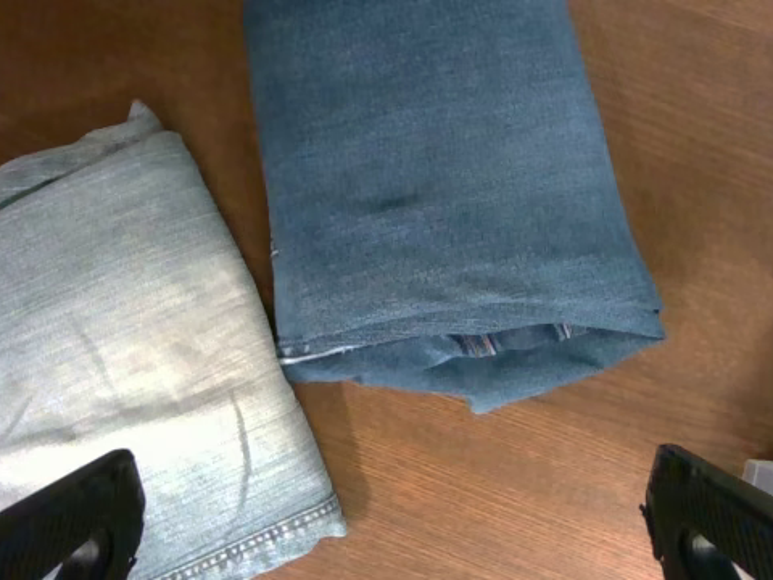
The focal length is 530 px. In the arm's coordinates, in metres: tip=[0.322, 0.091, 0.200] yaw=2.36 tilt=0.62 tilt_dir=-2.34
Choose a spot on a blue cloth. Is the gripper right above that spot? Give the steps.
Blue cloth: pixel (464, 282)
Spot straight below the gripper: (398, 410)
Error right in the image ≈ 0.031 m
Error up in the image ≈ 0.064 m
Image right, in the arm's axes = (cos(yaw), sin(yaw)) = (cos(2.36), sin(2.36)) = (-0.710, 0.704)
Image up, in the arm's axes = (-sin(yaw), cos(yaw)) = (-0.704, -0.710)
Move = error right · image right + error up · image up = 0.031 · (-0.710, 0.704) + 0.064 · (-0.704, -0.710) = (-0.067, -0.024) m
Goal = tip + move = (0.322, 0.091) + (-0.067, -0.024) = (0.255, 0.067) m
Length of the move = √((-0.067)² + (-0.024)²) = 0.071 m
Lined up (within 0.02 m)? 0.071 ≥ 0.02, so no
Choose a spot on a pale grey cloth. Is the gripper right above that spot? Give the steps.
Pale grey cloth: pixel (110, 355)
Spot straight below the gripper: (398, 410)
Error right in the image ≈ -0.147 m
Error up in the image ≈ 0.027 m
Image right, in the arm's axes = (cos(yaw), sin(yaw)) = (cos(2.36), sin(2.36)) = (-0.710, 0.704)
Image up, in the arm's axes = (-sin(yaw), cos(yaw)) = (-0.704, -0.710)
Move = error right · image right + error up · image up = -0.147 · (-0.710, 0.704) + 0.027 · (-0.704, -0.710) = (0.085, -0.123) m
Goal = tip + move = (0.322, 0.091) + (0.085, -0.123) = (0.407, -0.032) m
Length of the move = √(0.085² + (-0.123)²) = 0.150 m
Lined up (within 0.02 m)? 0.150 ≥ 0.02, so no
